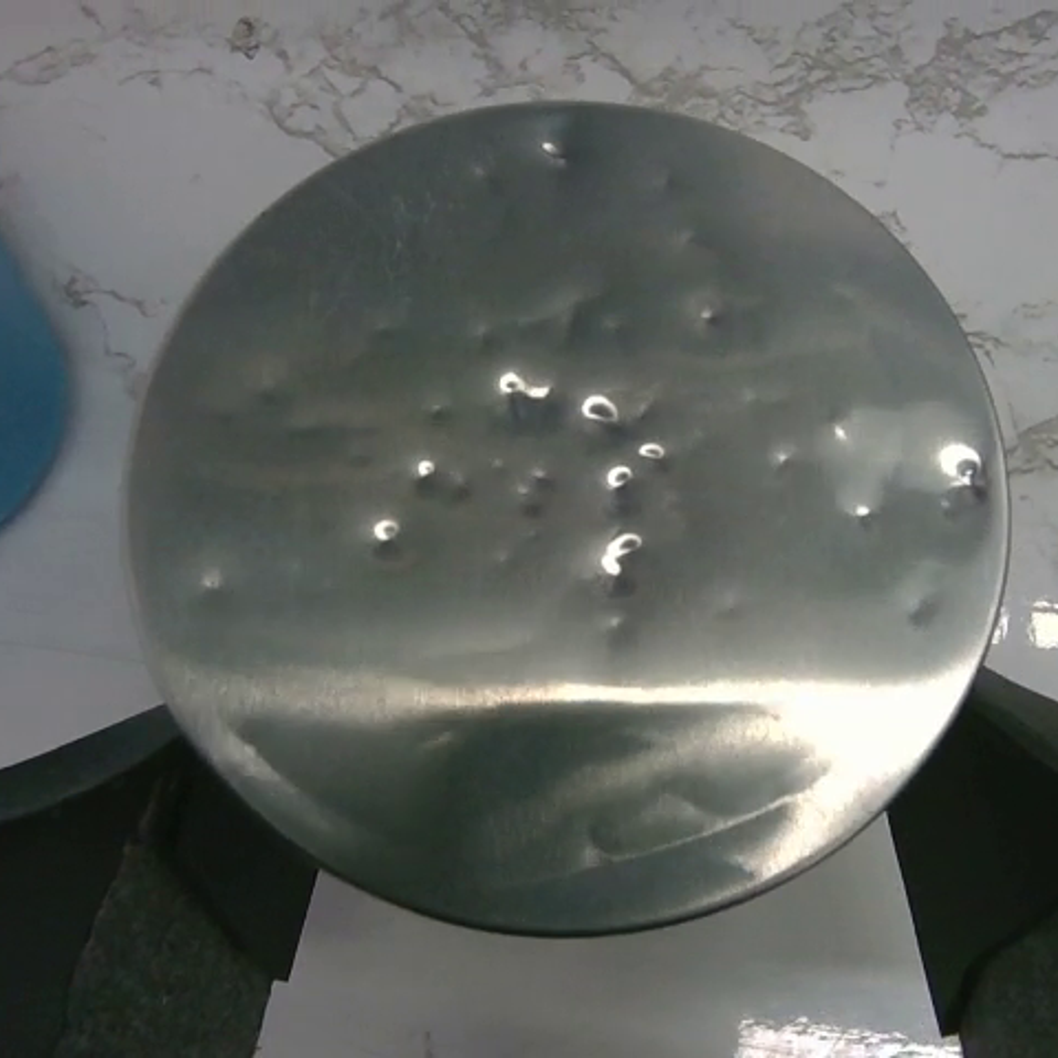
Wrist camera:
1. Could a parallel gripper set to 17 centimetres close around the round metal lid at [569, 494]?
yep
